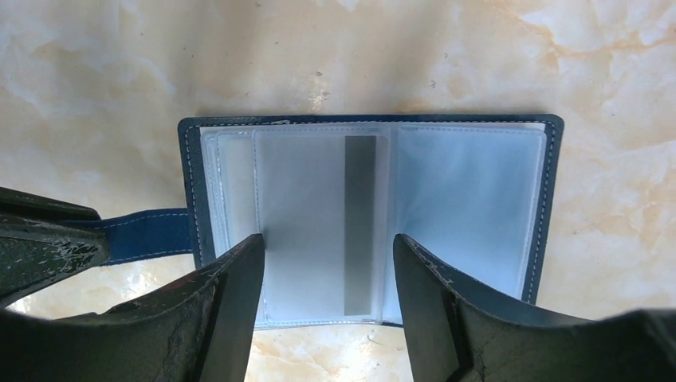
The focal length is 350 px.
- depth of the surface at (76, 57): 5.8 in
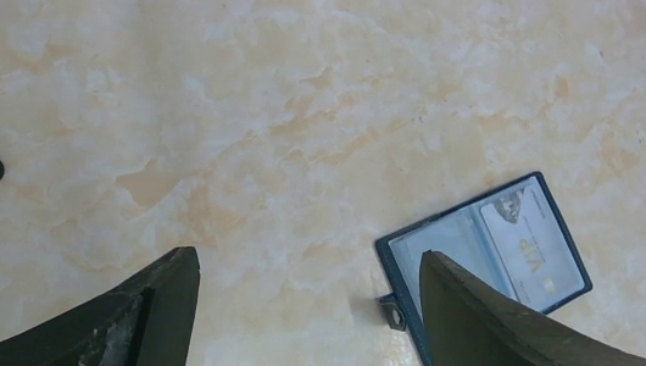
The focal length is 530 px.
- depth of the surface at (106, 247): 13.4 in
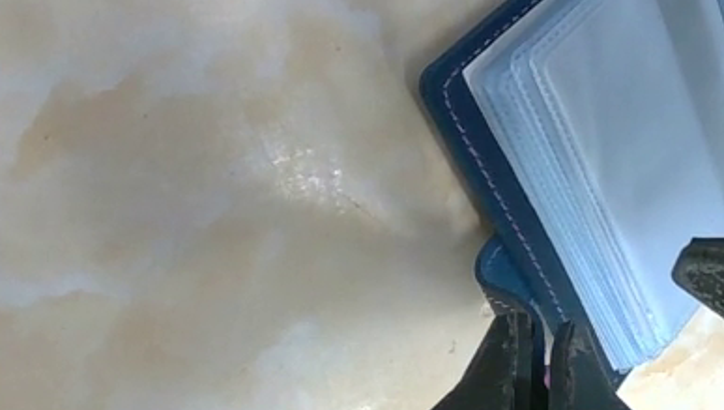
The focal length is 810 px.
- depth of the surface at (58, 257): 5.4 in
